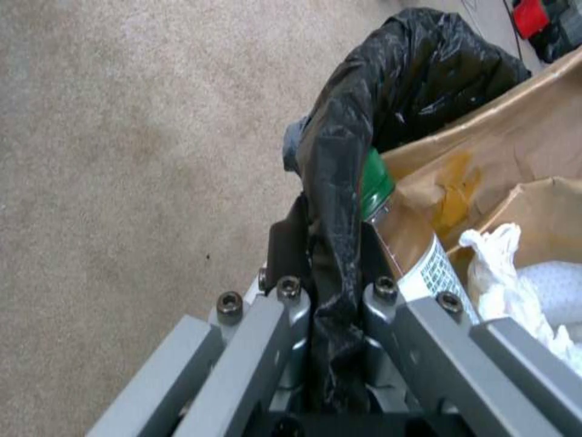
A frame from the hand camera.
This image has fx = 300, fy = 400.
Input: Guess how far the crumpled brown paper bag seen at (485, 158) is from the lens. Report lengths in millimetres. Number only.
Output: 157
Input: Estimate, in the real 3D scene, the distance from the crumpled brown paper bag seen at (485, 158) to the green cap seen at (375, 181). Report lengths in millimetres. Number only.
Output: 67
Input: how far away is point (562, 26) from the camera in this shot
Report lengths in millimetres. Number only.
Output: 2430
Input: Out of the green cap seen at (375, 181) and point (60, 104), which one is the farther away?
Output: point (60, 104)
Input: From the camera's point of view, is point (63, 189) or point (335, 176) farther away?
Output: point (63, 189)
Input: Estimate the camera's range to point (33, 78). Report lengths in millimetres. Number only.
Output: 390
